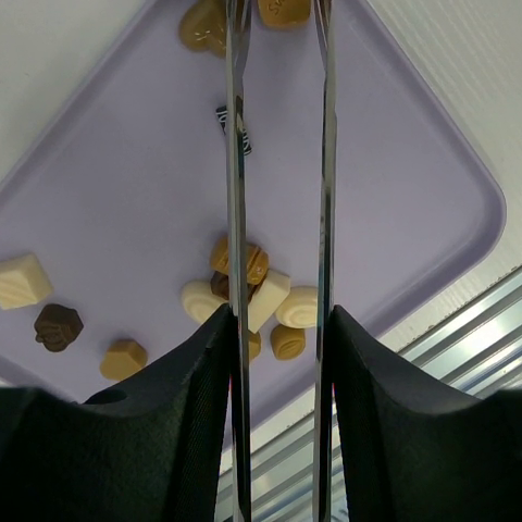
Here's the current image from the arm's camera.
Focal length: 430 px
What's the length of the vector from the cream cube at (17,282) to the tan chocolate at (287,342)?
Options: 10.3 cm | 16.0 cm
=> 16.0 cm
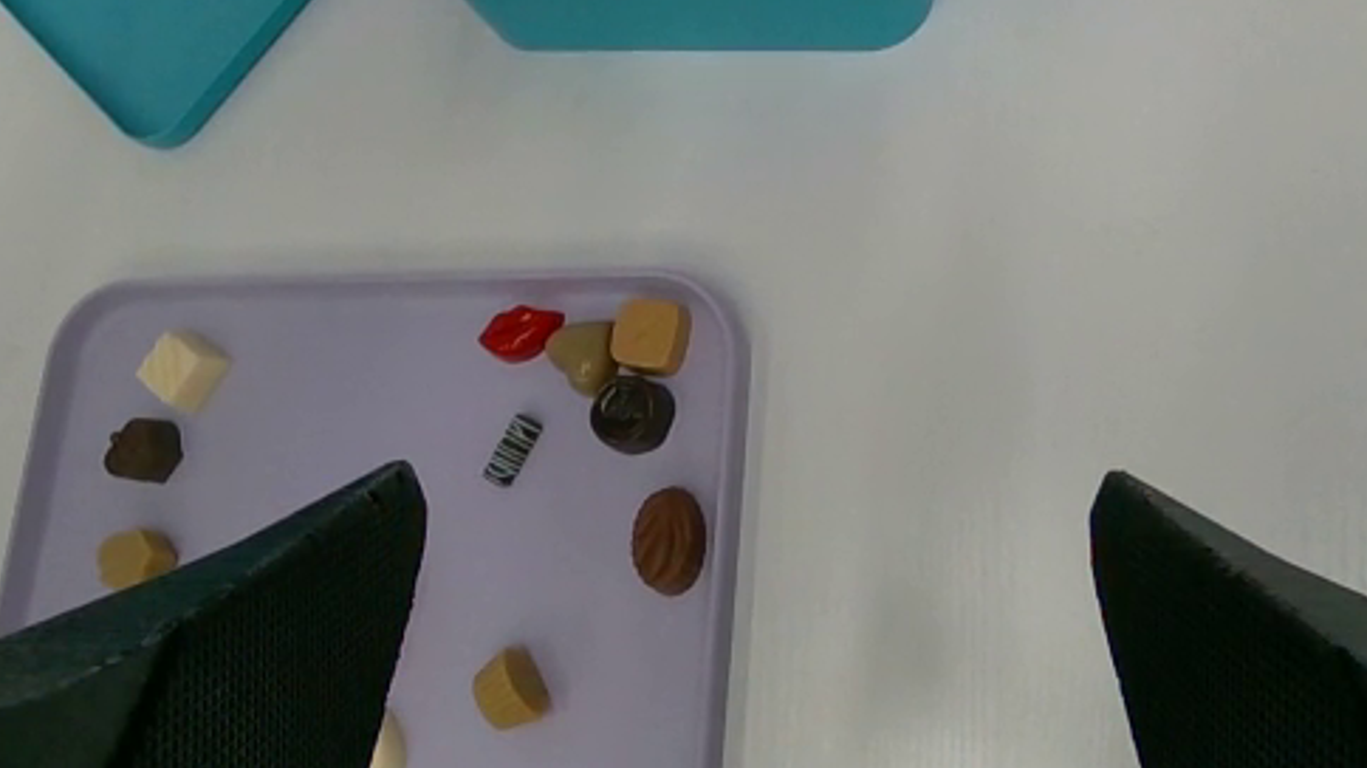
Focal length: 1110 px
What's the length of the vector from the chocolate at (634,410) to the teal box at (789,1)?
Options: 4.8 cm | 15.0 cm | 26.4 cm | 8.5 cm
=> 15.0 cm
